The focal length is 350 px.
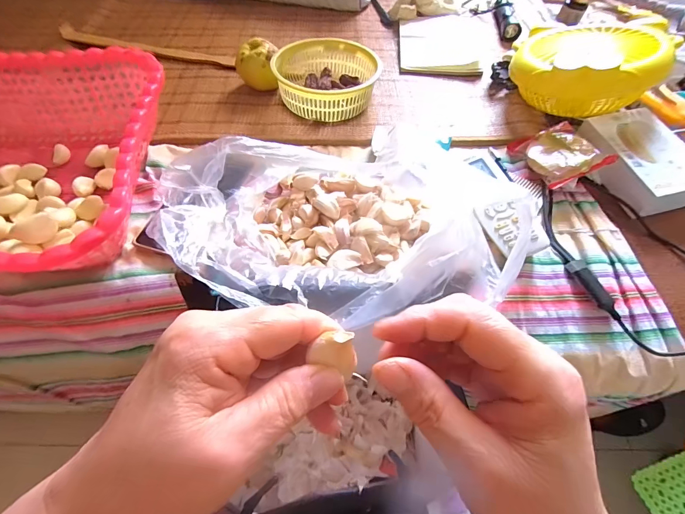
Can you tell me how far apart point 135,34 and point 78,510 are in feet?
2.57

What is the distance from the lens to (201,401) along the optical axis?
132mm

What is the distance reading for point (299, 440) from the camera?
1.030 ft

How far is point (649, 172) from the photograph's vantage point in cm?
39.7

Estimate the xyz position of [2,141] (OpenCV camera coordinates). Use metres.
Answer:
(-0.450, -0.152, 0.459)

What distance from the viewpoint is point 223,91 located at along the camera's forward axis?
539 millimetres

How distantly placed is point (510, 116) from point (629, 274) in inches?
10.75

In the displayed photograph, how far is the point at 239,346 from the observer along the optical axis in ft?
0.47

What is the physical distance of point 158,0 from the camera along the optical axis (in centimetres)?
72.2

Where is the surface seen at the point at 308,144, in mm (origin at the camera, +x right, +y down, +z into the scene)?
(-46, -154, 477)

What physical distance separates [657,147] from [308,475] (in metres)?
0.53

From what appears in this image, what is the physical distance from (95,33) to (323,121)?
483 mm

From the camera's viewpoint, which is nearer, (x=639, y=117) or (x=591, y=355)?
(x=591, y=355)

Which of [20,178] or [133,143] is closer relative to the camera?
[133,143]

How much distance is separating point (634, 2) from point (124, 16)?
112.8 centimetres

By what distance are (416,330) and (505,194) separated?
0.986 feet

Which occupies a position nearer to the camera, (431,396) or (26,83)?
(431,396)

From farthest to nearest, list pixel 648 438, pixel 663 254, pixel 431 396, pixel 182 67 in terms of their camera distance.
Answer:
pixel 648 438
pixel 182 67
pixel 663 254
pixel 431 396

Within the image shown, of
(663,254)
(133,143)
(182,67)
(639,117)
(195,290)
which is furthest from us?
(182,67)

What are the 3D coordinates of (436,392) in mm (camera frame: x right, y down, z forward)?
(39, 57, 145)

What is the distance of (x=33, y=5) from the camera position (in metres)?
0.66

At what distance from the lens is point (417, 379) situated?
146 mm

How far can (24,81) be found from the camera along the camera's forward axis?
16.74 inches
